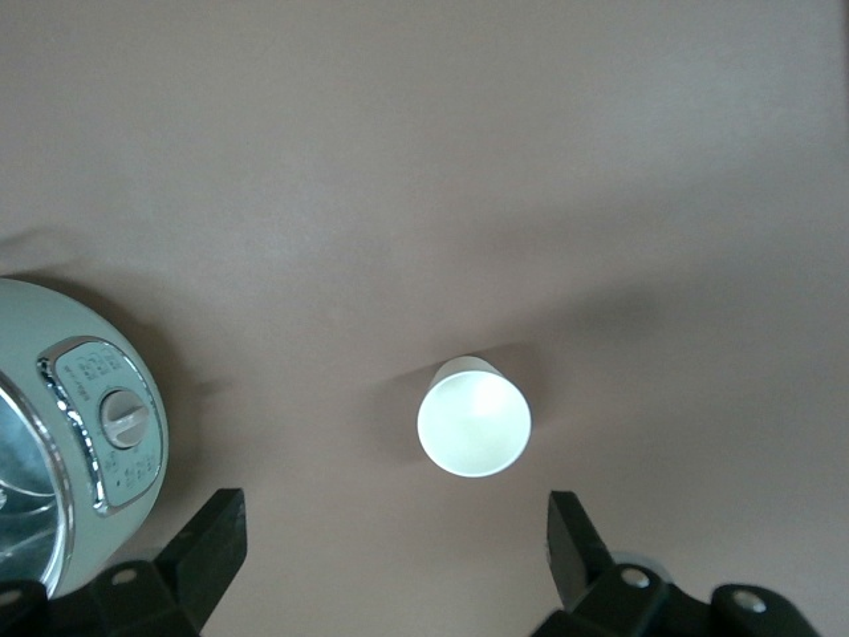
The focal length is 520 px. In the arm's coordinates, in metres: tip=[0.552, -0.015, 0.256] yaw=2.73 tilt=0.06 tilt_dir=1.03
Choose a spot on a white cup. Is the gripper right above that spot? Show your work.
White cup: pixel (472, 412)
Spot straight below the gripper: (418, 352)
Offset right in the image ≈ 0.039 m
Offset up in the image ≈ -0.027 m
Image right, in the arm's axes = (cos(yaw), sin(yaw)) = (cos(2.73), sin(2.73)) = (-0.916, 0.400)
Image up, in the arm's axes = (-sin(yaw), cos(yaw)) = (-0.400, -0.916)
Move = offset right * image right + offset up * image up = 0.039 * (-0.916, 0.400) + (-0.027) * (-0.400, -0.916) = (-0.025, 0.040) m
New position = tip + move = (0.552, -0.015) + (-0.025, 0.040) = (0.527, 0.025) m
Distance to move = sqrt((-0.025)^2 + 0.040^2) = 0.047 m
Lined up (within 0.02 m)? 0.047 >= 0.02, so no
